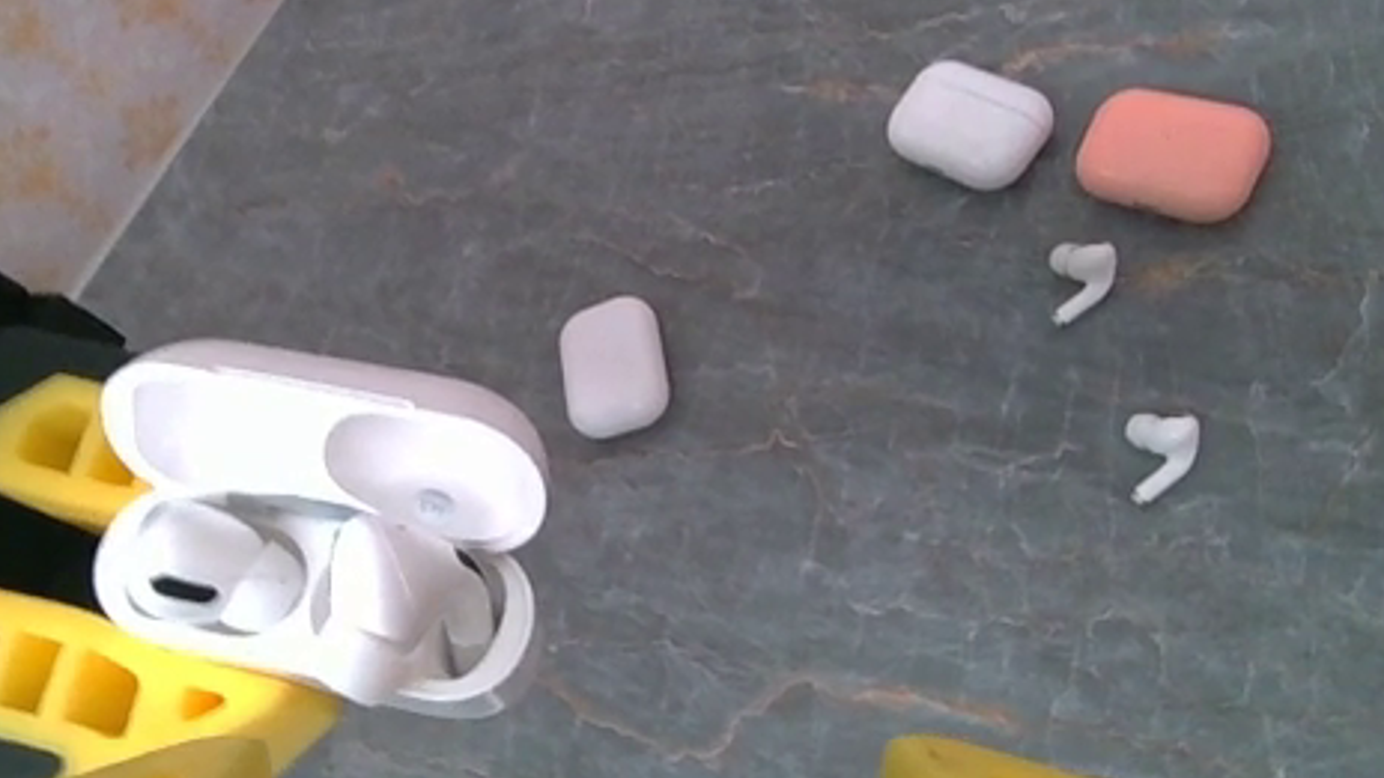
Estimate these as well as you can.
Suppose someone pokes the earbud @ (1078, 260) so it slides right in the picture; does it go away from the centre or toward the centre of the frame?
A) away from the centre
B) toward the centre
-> A
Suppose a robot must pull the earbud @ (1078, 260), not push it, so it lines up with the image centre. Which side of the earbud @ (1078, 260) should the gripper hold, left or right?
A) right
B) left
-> B
